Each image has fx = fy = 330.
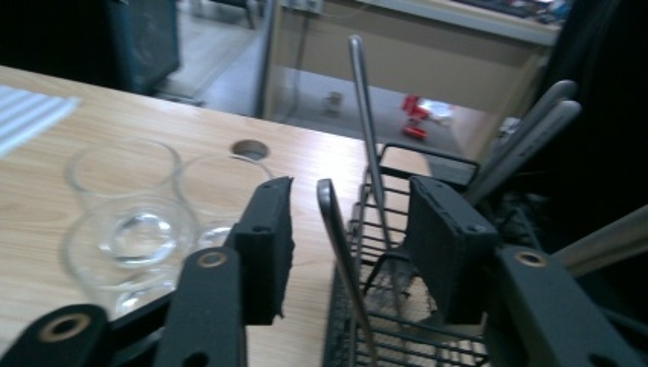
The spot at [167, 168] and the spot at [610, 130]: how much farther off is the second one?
~2.5 ft
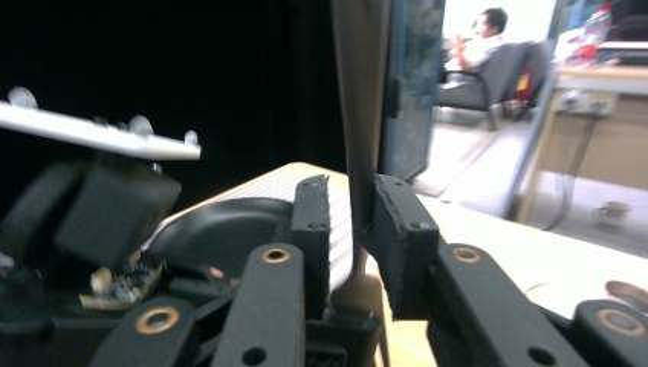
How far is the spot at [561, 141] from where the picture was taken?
~4.4 ft
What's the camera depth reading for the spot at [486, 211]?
~5.9 ft
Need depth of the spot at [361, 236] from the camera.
~0.3 ft
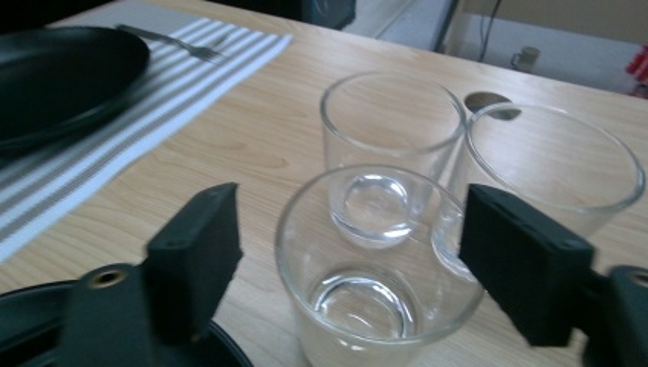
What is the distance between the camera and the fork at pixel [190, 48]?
~1.3 ft
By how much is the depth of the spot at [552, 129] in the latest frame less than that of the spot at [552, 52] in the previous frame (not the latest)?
9.9 ft
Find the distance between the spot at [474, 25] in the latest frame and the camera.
~5.1 ft
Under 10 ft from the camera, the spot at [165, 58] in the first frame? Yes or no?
yes
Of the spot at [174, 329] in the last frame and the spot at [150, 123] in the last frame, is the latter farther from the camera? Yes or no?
yes
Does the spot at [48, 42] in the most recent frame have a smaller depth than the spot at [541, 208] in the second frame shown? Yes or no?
yes
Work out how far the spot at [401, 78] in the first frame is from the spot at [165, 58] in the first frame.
~4.2 ft
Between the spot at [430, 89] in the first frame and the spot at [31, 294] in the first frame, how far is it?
~5.4 ft
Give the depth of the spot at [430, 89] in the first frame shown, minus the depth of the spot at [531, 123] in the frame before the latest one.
-5.6 ft
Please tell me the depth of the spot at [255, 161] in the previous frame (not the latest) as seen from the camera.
~5.0 ft
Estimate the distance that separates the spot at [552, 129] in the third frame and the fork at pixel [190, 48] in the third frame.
~1.3 ft
